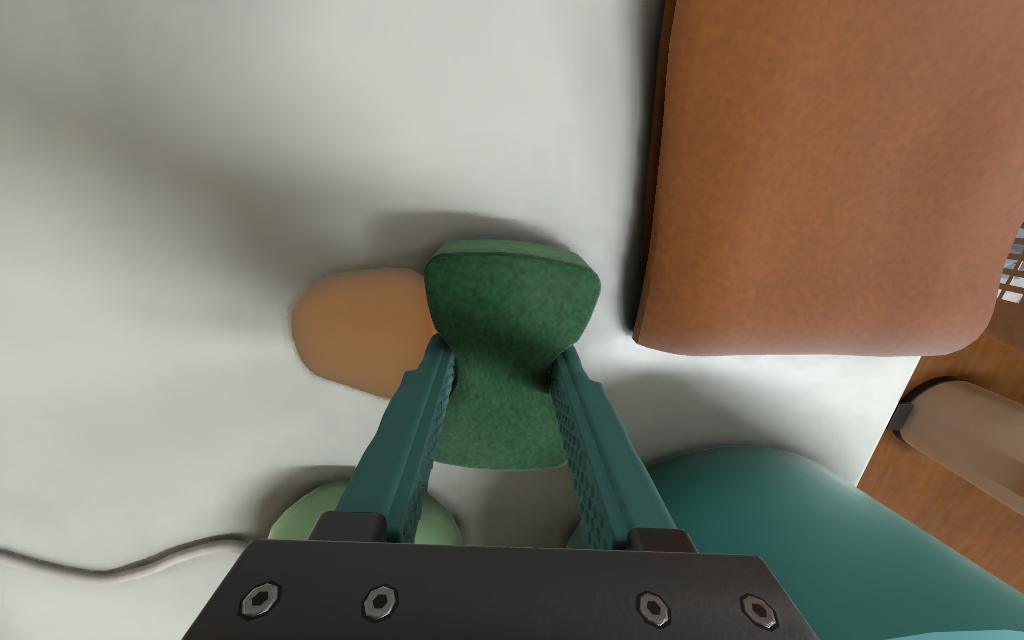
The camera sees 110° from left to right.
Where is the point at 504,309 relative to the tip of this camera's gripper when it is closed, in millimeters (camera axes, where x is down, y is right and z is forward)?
(-19, 2, -32)

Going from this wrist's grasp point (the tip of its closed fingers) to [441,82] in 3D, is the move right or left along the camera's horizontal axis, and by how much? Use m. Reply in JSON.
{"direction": "left", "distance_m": 0.022}

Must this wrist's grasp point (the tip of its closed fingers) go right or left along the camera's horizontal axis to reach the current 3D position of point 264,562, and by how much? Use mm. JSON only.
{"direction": "left", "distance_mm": 31}

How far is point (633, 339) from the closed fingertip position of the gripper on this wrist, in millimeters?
62

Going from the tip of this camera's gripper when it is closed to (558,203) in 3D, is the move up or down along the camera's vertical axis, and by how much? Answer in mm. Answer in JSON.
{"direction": "up", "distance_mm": 65}

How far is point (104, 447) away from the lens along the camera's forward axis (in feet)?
0.615

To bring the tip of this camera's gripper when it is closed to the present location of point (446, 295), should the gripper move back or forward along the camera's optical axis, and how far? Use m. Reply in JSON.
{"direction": "back", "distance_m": 0.034}

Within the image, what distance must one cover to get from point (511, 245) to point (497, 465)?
0.096 metres

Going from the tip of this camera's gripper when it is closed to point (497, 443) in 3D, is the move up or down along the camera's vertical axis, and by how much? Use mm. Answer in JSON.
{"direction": "down", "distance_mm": 38}

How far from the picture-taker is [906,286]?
5.84 inches

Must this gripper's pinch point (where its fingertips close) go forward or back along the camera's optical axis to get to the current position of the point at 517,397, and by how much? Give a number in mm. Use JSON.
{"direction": "back", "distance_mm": 19}

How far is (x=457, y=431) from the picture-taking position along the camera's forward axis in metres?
0.154

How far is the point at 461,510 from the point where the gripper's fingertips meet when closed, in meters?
0.109

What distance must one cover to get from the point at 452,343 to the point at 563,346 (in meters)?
0.043

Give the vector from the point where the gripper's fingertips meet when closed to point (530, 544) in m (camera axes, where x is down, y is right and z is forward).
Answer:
(0.123, 0.016, 0.056)

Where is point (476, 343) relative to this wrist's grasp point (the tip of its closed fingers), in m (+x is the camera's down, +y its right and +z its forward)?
(-0.006, -0.009, -0.027)

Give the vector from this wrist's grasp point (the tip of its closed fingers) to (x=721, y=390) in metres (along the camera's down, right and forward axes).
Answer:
(0.022, 0.114, 0.023)

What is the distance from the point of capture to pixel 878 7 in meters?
0.116

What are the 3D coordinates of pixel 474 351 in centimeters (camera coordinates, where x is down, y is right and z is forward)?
(1.2, -1.5, 14.1)

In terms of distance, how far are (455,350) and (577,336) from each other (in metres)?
0.048
